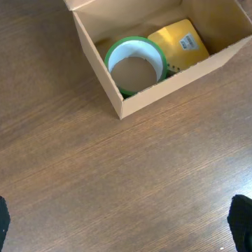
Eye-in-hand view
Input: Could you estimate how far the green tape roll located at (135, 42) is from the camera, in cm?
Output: 33.5 cm
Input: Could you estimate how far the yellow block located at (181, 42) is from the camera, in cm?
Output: 36.2 cm
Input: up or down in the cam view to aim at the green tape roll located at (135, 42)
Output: Up
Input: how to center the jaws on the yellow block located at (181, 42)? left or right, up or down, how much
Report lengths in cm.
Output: Right 9.6 cm, up 3.4 cm
